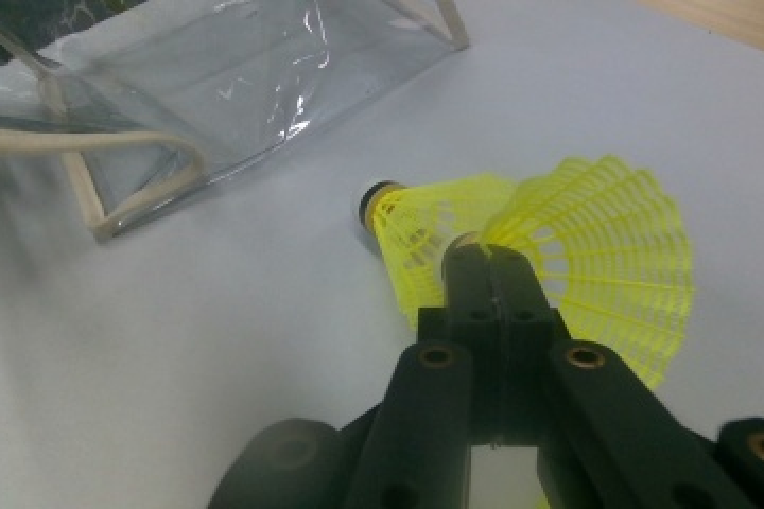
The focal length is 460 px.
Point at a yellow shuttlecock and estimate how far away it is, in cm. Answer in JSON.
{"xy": [588, 217], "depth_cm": 15.2}
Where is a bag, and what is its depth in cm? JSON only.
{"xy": [162, 96], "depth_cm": 32.0}
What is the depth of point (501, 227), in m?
0.15
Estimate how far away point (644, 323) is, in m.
0.14
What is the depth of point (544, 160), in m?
0.23
